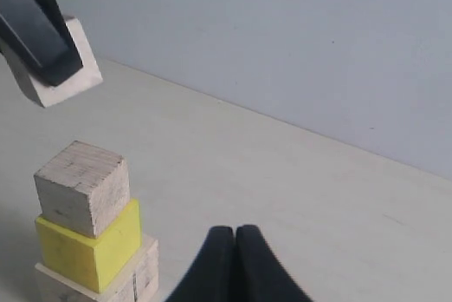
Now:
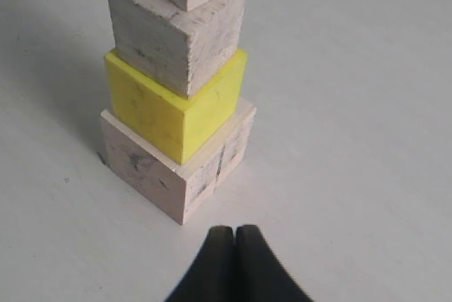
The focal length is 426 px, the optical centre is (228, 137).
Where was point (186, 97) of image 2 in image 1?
[94, 237]
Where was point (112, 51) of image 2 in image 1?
[40, 216]
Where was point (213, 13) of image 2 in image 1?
[103, 179]
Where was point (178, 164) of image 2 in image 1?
[97, 292]
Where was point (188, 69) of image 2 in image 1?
[91, 217]
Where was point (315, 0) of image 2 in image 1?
[209, 154]
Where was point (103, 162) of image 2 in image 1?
out of view
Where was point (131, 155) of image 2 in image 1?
[61, 296]
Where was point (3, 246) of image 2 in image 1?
out of view
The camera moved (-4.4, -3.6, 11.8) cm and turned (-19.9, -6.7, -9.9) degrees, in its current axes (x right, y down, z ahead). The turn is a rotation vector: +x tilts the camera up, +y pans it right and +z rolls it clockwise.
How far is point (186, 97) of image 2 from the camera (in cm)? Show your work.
Same point in image 1: (94, 237)
Lens distortion: small
With the camera's turn undone = (94, 237) rotated by (19.9, 6.7, 9.9) degrees = (147, 68)
Disparity in x = 147 - 186 = -39 px
Pixels from centre = 147 - 228 = -81 px
Depth = (focal length · move right - pixels from centre · move ahead) / disparity = (426 · (-4.4) - (-81) · 11.8) / (-39) = (-1874.4 - (-955.8)) / (-39) = -918.6 / (-39) = 23.6 cm
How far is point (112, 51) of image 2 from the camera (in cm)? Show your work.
Same point in image 1: (40, 216)
Lens distortion: small
With the camera's turn undone = (40, 216) rotated by (19.9, 6.7, 9.9) degrees = (98, 39)
Disparity in x = 98 - 112 = -14 px
Pixels from centre = 98 - 228 = -130 px
Depth = (focal length · move right - pixels from centre · move ahead) / disparity = (426 · (-4.4) - (-130) · 11.8) / (-14) = (-1874.4 - (-1534)) / (-14) = -340.4 / (-14) = 24.3 cm
